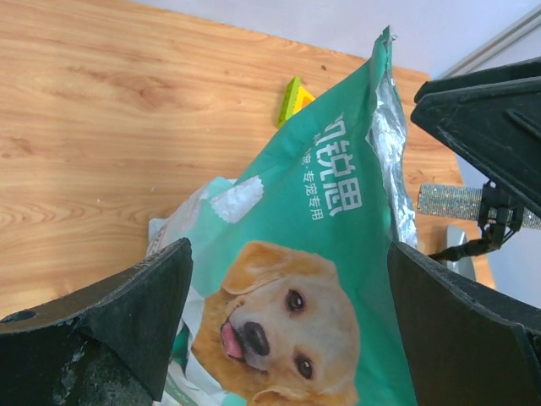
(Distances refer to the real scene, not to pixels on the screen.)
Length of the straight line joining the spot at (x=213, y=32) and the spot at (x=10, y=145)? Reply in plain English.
~13.5 inches
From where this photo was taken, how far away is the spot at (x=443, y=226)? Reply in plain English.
28.5 inches from the camera.
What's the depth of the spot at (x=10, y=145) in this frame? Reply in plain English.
About 16.6 inches.
